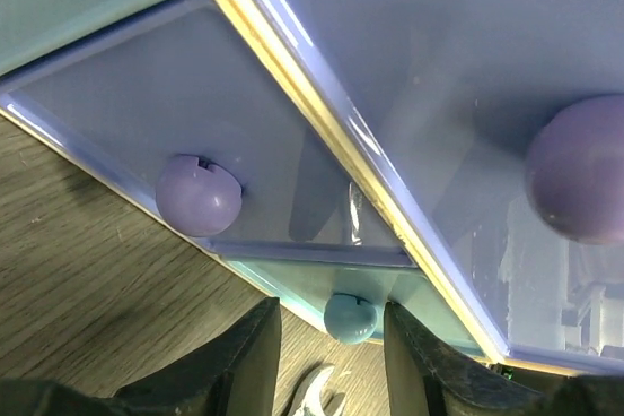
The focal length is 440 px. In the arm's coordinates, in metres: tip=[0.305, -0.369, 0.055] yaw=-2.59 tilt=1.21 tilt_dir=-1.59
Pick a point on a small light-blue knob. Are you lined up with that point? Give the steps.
Small light-blue knob: at (349, 318)
Where the gripper would land if lowered straight down: (331, 308)
Error right in the image ~ -0.001 m
Error up in the image ~ -0.003 m
Image right, in the arm's axes = (cos(yaw), sin(yaw)) = (cos(-2.59), sin(-2.59)) = (-0.852, -0.524)
Image up, in the arm's axes = (-sin(yaw), cos(yaw)) = (0.524, -0.852)
Move = error right * image right + error up * image up = -0.001 * (-0.852, -0.524) + (-0.003) * (0.524, -0.852) = (-0.001, 0.003) m
New position = tip + move = (0.305, -0.369) + (-0.001, 0.003) = (0.304, -0.366) m
Length of the move = sqrt((-0.001)**2 + 0.003**2) = 0.003 m
Lined up (within 0.02 m)? 0.003 < 0.02, so yes
